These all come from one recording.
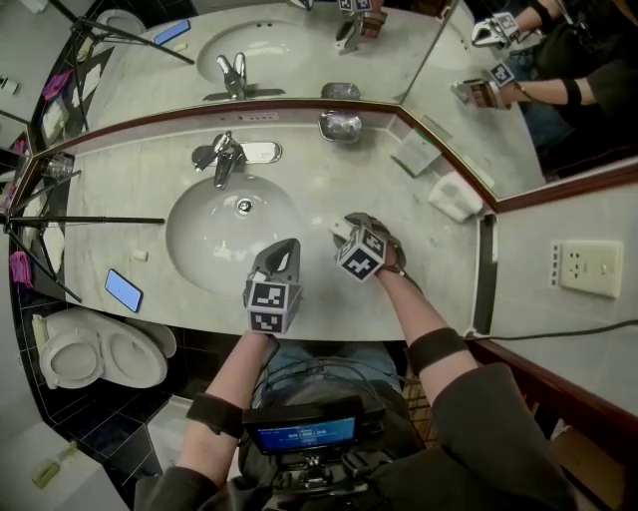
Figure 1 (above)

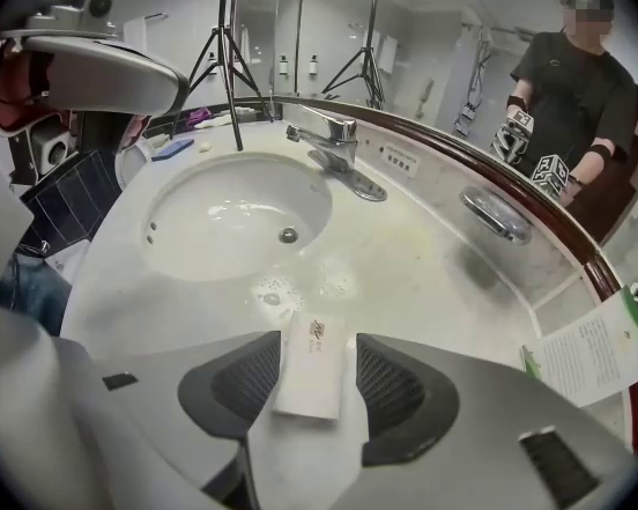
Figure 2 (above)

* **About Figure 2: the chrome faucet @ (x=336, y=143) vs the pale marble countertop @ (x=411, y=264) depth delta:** 0.099 m
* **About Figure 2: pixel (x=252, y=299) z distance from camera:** 0.157 m
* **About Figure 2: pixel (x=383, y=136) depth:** 0.327 m
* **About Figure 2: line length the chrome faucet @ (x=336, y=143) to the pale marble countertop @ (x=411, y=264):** 0.268 m
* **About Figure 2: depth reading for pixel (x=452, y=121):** 1.275 m
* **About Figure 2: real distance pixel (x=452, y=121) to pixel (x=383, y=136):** 1.977 m
